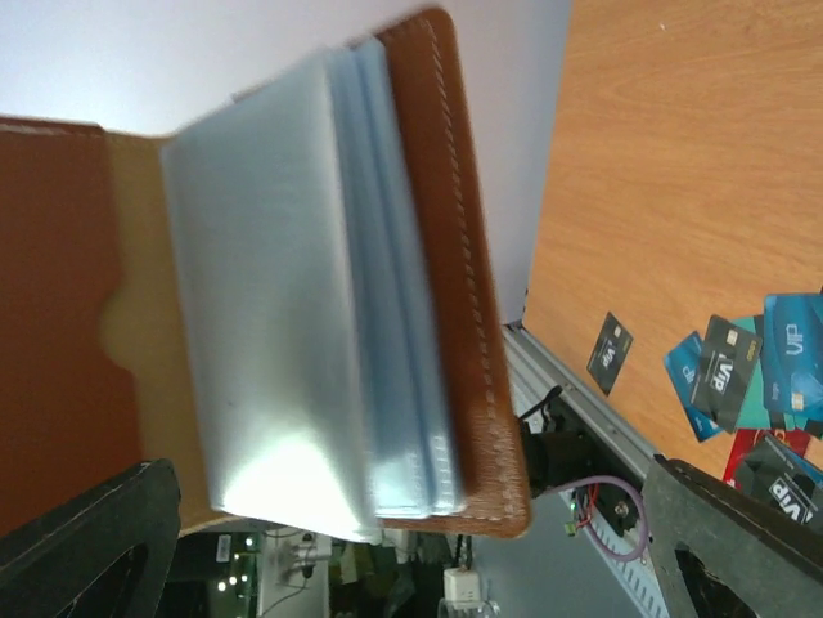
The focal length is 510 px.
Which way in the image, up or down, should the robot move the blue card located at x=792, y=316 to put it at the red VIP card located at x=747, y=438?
down
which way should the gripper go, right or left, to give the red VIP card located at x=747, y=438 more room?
left
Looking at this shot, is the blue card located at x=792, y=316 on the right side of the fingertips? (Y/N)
Y
